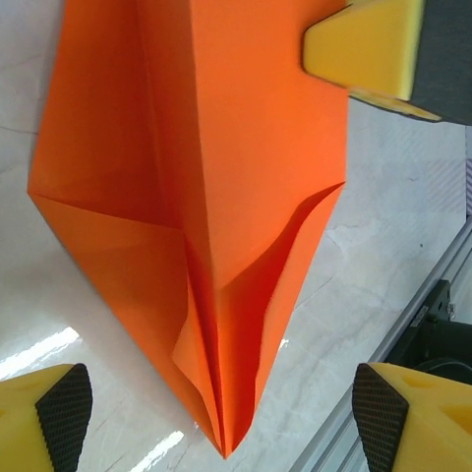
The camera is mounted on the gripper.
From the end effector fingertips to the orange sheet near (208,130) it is 0.069 m.
